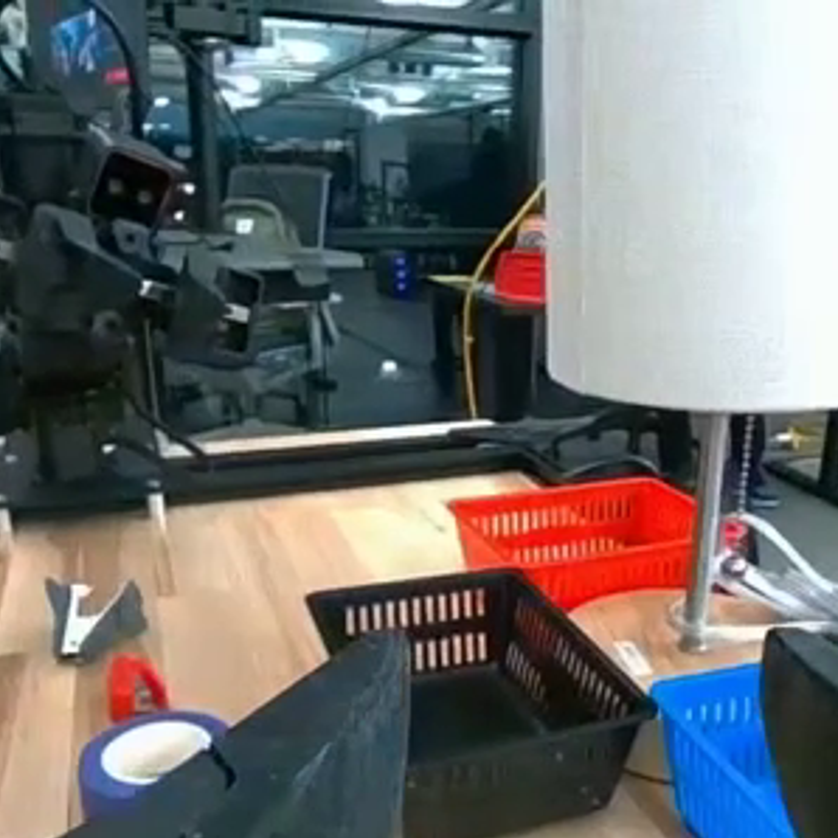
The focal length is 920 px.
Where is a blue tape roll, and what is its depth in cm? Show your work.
Position in the image: (147, 743)
Edges: (79, 792), (191, 713)
Apparent span = sqrt((191 - 79)**2 + (792 - 713)**2) = 137 px
True span ~ 5.5 cm
Depth = focal length * true span / apparent span = 920 * 5.5 / 137 = 36.9 cm
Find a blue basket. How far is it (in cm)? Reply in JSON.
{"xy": [729, 800], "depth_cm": 31.2}
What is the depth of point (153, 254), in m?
0.55
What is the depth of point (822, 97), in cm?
29.8
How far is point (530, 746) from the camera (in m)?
0.32
